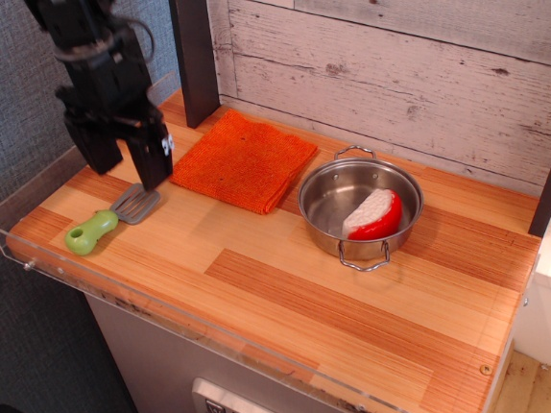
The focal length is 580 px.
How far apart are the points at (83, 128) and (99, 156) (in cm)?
2.9
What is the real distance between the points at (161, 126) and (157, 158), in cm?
2.9
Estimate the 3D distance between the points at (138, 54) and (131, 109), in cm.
4.1
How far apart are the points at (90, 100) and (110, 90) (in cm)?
1.7
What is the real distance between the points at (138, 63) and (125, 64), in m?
0.01
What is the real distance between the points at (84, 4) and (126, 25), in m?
0.04
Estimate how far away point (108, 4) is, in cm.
38.2
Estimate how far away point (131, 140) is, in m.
0.41
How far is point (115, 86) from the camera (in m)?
0.40
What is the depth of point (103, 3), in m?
0.37
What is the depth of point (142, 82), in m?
0.42
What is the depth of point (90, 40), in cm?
37.3
